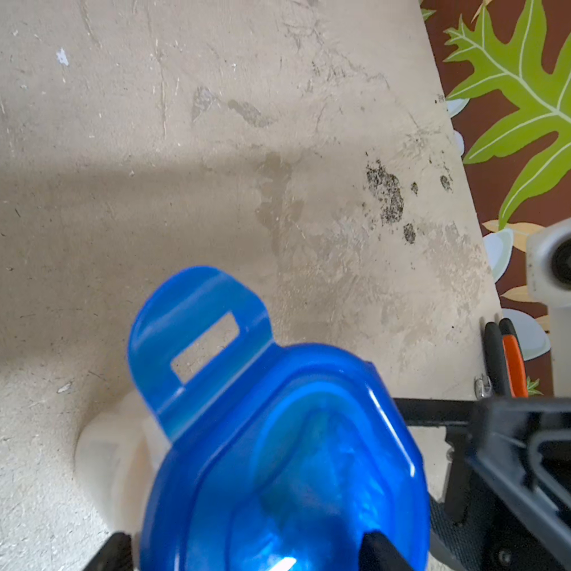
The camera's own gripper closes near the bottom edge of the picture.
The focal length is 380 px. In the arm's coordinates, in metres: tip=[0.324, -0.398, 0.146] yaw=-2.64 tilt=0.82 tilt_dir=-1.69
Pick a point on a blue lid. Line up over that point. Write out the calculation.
Blue lid: pixel (323, 426)
Spot straight below the gripper: (251, 555)
Offset right in the picture ≈ 0.016 m
Offset up in the picture ≈ 0.029 m
Picture right, in the arm's axes = (cos(yaw), sin(yaw)) = (cos(-2.64), sin(-2.64)) = (-0.877, -0.481)
Picture up, in the arm's axes = (-sin(yaw), cos(yaw)) = (0.481, -0.877)
Move = offset right × picture right + offset up × picture up = 0.016 × (-0.877, -0.481) + 0.029 × (0.481, -0.877) = (0.000, -0.033) m
Target = tip + move = (0.324, -0.398) + (0.000, -0.033) = (0.324, -0.431) m
Length of the move = √(0.000² + (-0.033)²) = 0.033 m
Lined up to begin with (within 0.02 m)? 0.033 ≥ 0.02, so no
